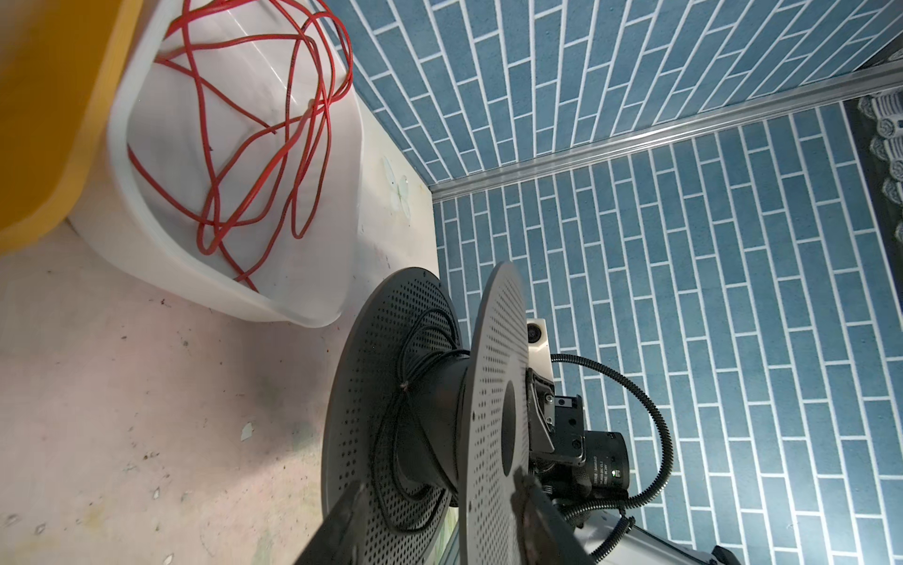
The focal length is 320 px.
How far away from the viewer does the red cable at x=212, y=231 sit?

Roughly 22.0cm.

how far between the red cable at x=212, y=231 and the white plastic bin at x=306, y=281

They're about 7.2cm apart.

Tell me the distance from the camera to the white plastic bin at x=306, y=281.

26.9cm or so.

